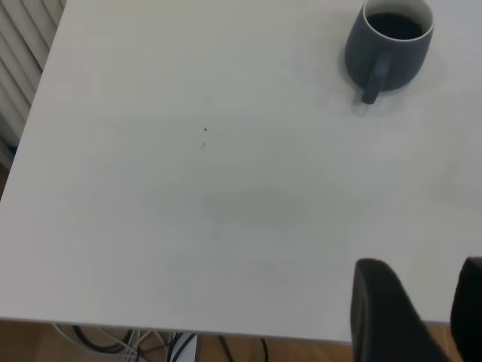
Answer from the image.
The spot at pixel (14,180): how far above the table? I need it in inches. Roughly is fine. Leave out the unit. 0
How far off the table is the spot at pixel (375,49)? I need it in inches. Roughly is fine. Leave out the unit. 2
